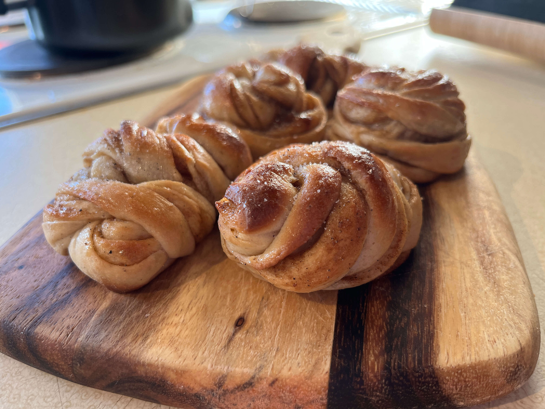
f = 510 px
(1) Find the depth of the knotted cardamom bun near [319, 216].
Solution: 8.3 inches.
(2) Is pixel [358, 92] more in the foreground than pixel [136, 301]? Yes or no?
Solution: No.
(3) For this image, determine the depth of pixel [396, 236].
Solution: 8.9 inches.
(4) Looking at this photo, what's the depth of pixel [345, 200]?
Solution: 8.5 inches.
